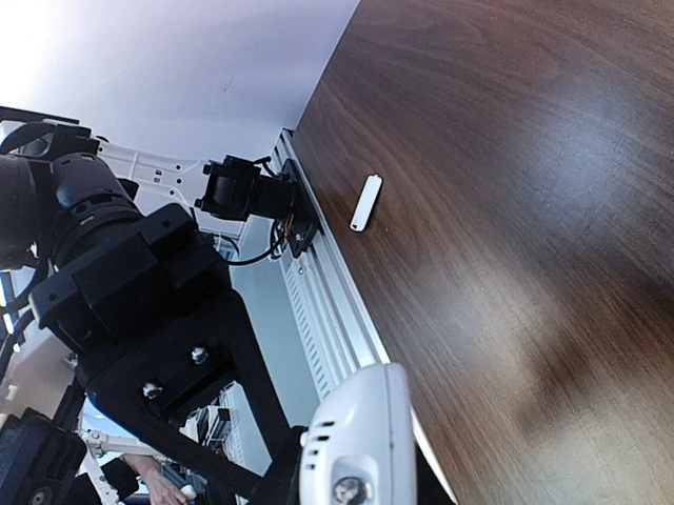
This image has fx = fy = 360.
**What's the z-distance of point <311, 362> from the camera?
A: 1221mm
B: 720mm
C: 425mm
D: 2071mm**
C

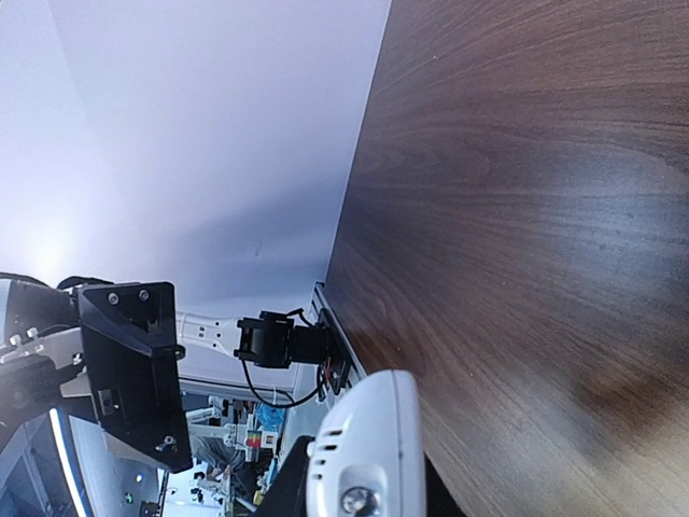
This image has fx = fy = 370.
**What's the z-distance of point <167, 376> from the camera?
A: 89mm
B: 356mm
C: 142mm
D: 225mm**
D

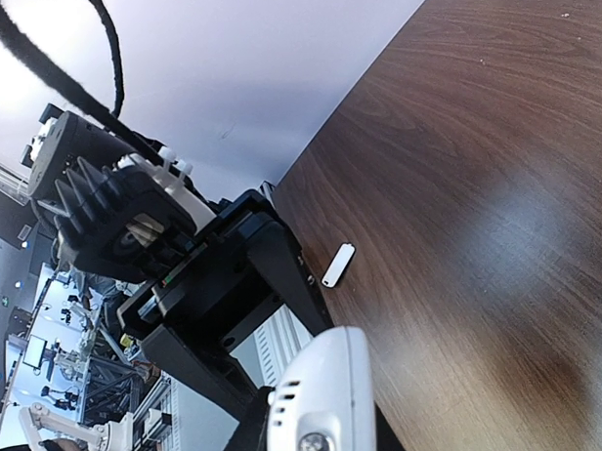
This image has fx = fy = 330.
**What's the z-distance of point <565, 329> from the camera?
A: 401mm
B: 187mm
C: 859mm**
B

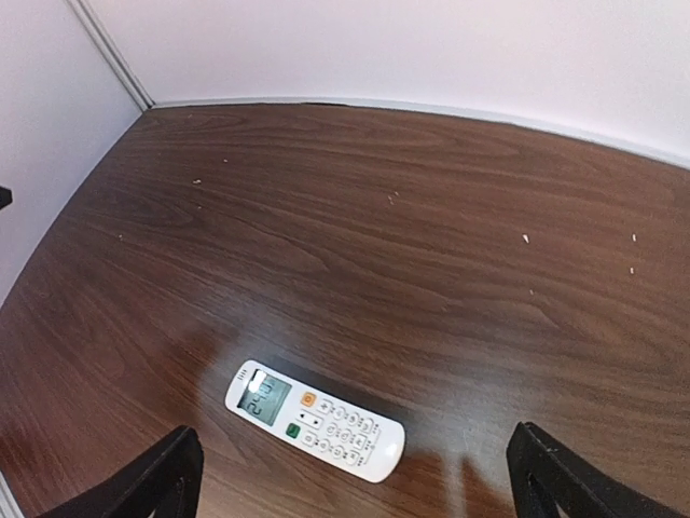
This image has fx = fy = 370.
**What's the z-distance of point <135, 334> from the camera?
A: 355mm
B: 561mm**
A

